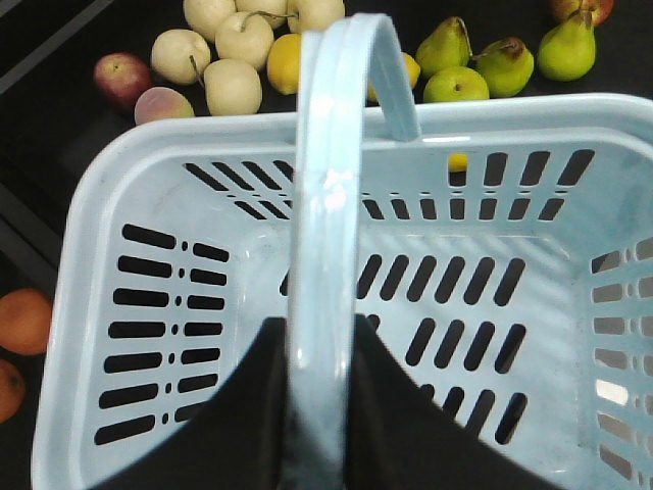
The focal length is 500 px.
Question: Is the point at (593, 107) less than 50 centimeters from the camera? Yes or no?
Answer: yes

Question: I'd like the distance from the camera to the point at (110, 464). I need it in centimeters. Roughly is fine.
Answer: 25 centimeters

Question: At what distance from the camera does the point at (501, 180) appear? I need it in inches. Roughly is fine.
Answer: 10 inches

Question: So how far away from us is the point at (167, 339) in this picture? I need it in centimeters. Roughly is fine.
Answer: 30 centimeters

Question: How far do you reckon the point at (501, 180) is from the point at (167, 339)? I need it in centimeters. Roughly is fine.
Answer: 21 centimeters

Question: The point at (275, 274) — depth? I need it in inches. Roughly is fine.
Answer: 14 inches

